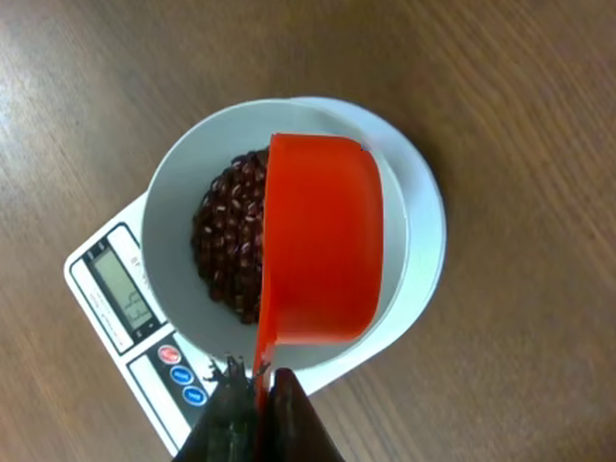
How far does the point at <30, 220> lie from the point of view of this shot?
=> Approximately 30.9 cm.
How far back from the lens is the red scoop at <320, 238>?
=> Approximately 9.9 cm.
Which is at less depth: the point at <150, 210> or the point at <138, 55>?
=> The point at <150, 210>.
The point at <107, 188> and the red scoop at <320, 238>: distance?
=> Approximately 24.8 cm.
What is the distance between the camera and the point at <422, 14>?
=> Approximately 27.6 cm.
